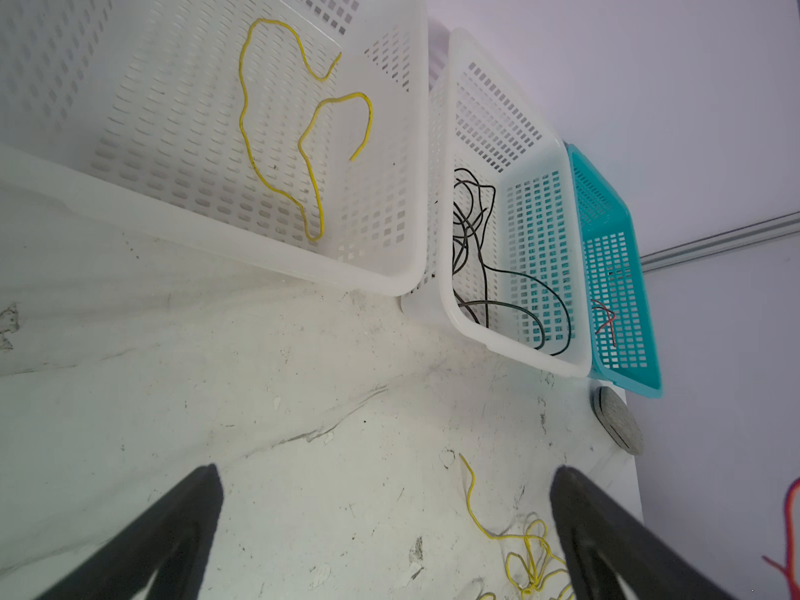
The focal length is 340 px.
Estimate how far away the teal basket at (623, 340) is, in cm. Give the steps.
Physical span: about 35.8 cm
Edge pixels: (605, 180), (627, 390)
Span in pixels = sqrt((627 - 605)^2 + (390 - 180)^2) = 211 px
Depth = focal length * physical span / span in pixels = 340 * 35.8 / 211 = 57.7 cm
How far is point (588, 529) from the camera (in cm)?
8.2
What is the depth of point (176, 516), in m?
0.07
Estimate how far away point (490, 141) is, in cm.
51.3
